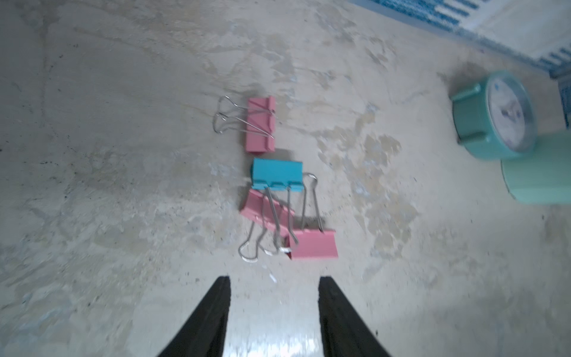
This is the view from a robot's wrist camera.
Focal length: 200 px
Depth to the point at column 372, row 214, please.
23.7 centimeters
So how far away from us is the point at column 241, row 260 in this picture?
18.5 centimeters
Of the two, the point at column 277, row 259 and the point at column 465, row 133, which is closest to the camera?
the point at column 277, row 259
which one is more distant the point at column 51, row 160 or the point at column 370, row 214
the point at column 370, row 214
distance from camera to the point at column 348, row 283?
21.6 centimeters
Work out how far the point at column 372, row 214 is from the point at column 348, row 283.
7.8 centimeters
